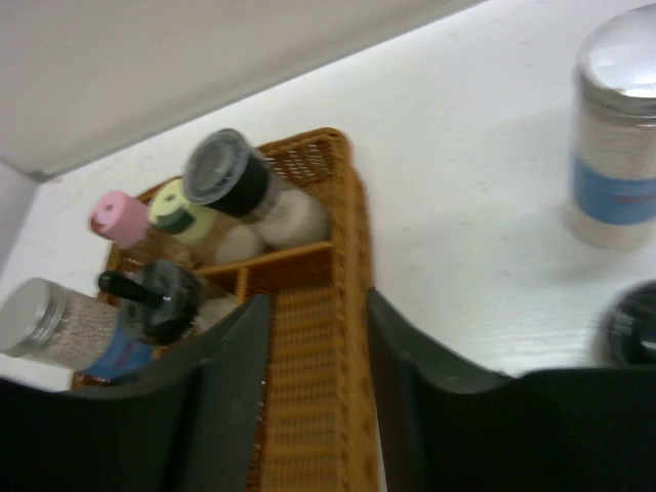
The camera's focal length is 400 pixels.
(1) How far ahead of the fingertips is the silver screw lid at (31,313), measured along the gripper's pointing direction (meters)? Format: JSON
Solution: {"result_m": 0.068}
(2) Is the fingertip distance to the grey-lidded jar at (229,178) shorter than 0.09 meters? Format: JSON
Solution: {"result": false}
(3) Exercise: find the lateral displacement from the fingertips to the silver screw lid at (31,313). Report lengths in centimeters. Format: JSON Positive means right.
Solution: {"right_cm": -20.7}
